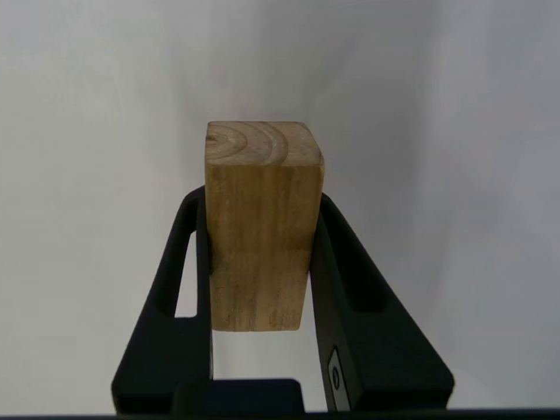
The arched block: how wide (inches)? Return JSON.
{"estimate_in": 1.2}
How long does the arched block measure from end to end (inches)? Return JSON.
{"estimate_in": 2.7}
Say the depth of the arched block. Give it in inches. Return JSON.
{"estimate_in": 4.1}
